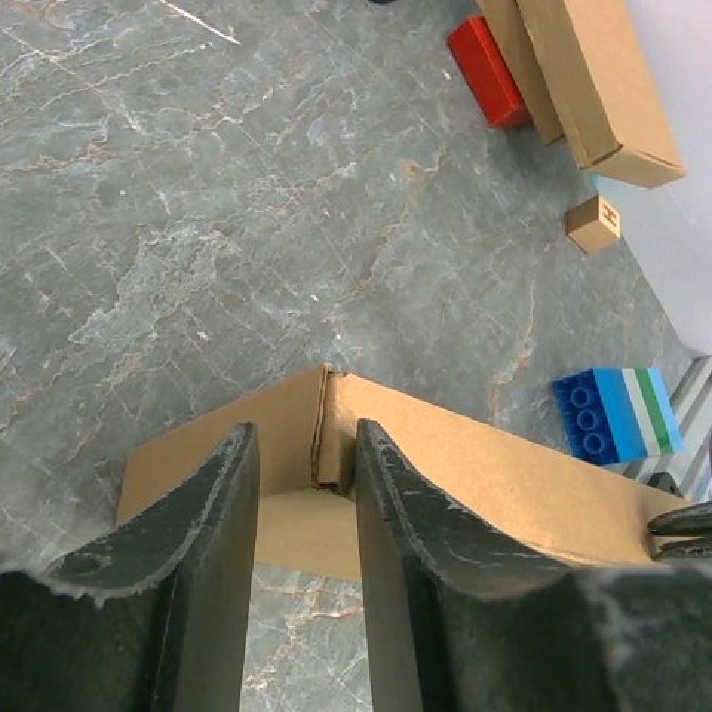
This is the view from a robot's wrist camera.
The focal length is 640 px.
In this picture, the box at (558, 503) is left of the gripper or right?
right

